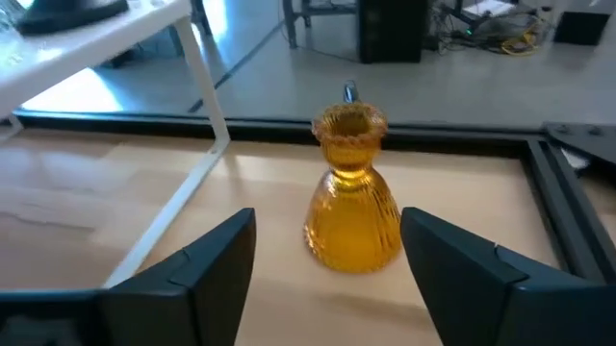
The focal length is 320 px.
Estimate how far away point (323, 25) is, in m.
3.259
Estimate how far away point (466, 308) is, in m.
0.074
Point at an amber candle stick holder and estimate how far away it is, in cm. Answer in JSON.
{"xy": [351, 192], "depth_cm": 18.3}
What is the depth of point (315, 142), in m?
0.299
